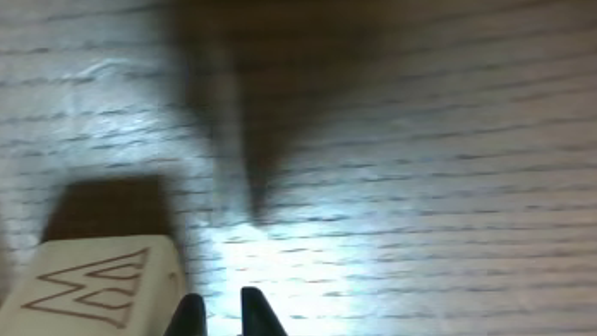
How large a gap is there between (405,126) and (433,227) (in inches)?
0.87

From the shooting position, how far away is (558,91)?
9.7 centimetres

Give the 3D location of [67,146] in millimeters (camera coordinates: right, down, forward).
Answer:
(-43, -4, 99)

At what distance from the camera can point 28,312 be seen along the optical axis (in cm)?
9.2

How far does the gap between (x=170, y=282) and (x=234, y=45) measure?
47 mm

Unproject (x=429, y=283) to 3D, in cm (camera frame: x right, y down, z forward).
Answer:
(2.5, 2.3, 11.7)

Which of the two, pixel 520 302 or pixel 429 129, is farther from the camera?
pixel 520 302

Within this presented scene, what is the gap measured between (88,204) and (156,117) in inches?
0.98

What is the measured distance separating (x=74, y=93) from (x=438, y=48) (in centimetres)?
6.2

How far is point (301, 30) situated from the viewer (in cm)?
9.0

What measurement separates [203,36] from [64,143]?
34mm

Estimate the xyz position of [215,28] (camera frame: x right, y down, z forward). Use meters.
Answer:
(-0.014, -0.023, 0.089)

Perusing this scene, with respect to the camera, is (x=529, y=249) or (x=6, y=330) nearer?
(x=6, y=330)

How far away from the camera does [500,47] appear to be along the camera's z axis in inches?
3.66

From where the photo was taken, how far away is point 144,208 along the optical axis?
0.106 metres

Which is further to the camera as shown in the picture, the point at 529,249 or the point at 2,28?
the point at 529,249

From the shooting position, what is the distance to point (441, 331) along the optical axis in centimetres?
12.4

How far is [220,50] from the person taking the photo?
91mm

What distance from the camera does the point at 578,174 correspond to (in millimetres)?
105

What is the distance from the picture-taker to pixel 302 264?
0.374 feet

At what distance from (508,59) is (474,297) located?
5.0 centimetres
